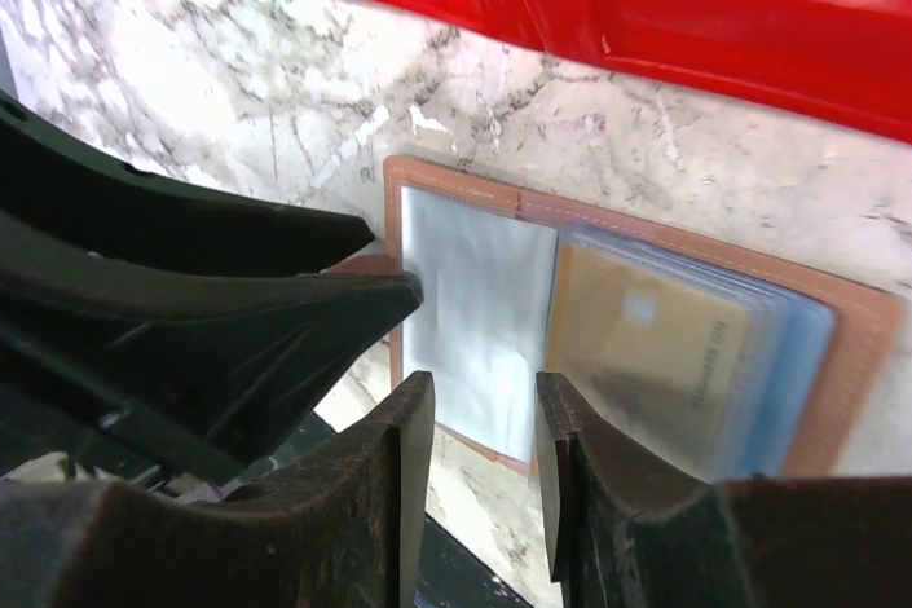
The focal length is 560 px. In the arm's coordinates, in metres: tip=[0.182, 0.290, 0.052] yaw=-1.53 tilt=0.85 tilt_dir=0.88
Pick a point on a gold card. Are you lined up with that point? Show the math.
Gold card: pixel (646, 335)
Spot straight below the gripper: (556, 345)
Error right in the picture ≈ 0.031 m
Error up in the picture ≈ 0.012 m
Picture right, in the arm's axes = (cos(yaw), sin(yaw)) = (cos(-1.53), sin(-1.53)) = (0.041, -0.999)
Picture up, in the arm's axes = (-sin(yaw), cos(yaw)) = (0.999, 0.041)
Move = error right × picture right + error up × picture up = 0.031 × (0.041, -0.999) + 0.012 × (0.999, 0.041) = (0.013, -0.030) m
Target = tip + move = (0.182, 0.290) + (0.013, -0.030) = (0.195, 0.260) m
Length of the move = √(0.013² + (-0.030)²) = 0.033 m
Lined up (within 0.02 m)? 0.033 ≥ 0.02, so no
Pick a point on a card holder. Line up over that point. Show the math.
Card holder: pixel (867, 309)
Spot straight below the gripper: (556, 345)
Error right in the picture ≈ 0.078 m
Error up in the picture ≈ 0.027 m
Picture right, in the arm's axes = (cos(yaw), sin(yaw)) = (cos(-1.53), sin(-1.53)) = (0.041, -0.999)
Picture up, in the arm's axes = (-sin(yaw), cos(yaw)) = (0.999, 0.041)
Move = error right × picture right + error up × picture up = 0.078 × (0.041, -0.999) + 0.027 × (0.999, 0.041) = (0.030, -0.077) m
Target = tip + move = (0.182, 0.290) + (0.030, -0.077) = (0.212, 0.213) m
Length of the move = √(0.030² + (-0.077)²) = 0.083 m
Lined up to begin with (within 0.02 m)? 0.083 ≥ 0.02, so no
